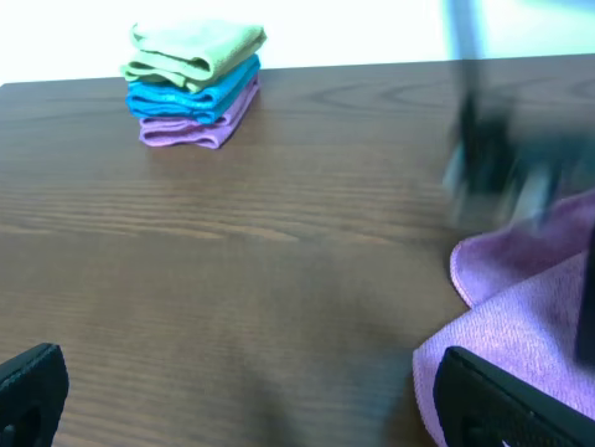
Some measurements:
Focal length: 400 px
The axial distance from the jaws to the purple cloth at x=515, y=268 is 6.3 inches.
The left-right offset of the purple cloth at x=515, y=268 with respect to the end effector is 7.2 inches to the right.
